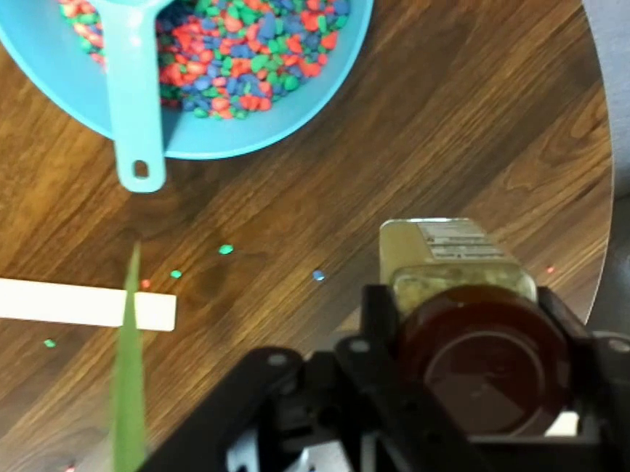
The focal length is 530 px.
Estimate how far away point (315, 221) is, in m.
0.381
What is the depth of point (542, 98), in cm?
36.1
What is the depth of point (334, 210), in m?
0.380
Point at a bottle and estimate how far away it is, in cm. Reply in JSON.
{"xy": [480, 343], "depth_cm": 12.8}
